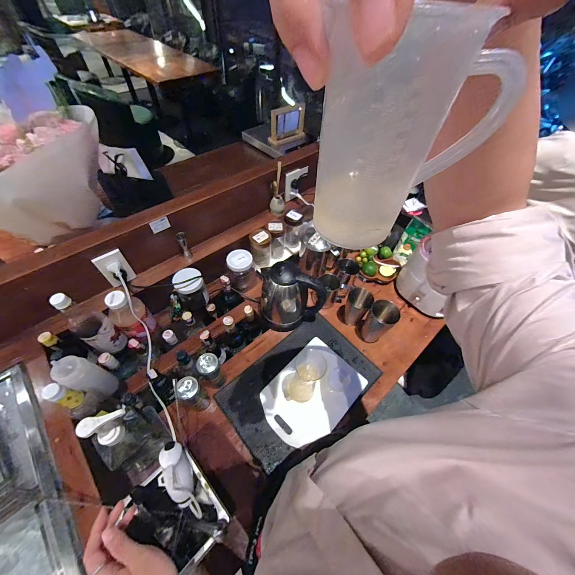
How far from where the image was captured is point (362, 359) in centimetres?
79.7

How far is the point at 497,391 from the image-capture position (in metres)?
0.215

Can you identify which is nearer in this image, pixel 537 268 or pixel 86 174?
pixel 537 268

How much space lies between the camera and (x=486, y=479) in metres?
0.183

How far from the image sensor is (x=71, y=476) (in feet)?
1.599

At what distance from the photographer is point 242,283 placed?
0.931 m

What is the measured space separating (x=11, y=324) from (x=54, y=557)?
2.202 ft

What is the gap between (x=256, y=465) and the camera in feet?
2.068

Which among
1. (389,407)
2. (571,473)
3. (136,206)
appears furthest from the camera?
(389,407)

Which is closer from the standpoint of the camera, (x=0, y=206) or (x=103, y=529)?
(x=103, y=529)

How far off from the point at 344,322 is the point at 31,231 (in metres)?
0.908

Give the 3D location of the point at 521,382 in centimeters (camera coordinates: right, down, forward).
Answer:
(19.0, 7.7, 20.1)

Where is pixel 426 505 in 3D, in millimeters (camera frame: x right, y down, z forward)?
(112, 176, 199)

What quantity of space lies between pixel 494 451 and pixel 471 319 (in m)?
0.109

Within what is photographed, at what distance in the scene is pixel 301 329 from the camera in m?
0.851

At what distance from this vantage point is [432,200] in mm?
272

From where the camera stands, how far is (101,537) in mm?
308

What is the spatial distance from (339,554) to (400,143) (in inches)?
11.93

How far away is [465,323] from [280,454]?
0.589m

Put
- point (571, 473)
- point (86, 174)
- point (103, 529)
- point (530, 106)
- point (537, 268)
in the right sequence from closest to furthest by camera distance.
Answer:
point (571, 473), point (530, 106), point (537, 268), point (103, 529), point (86, 174)

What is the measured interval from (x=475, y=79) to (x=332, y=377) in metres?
0.738

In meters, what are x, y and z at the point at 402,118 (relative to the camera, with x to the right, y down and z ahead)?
(0.038, -0.056, 0.082)

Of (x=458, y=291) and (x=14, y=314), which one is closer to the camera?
(x=458, y=291)
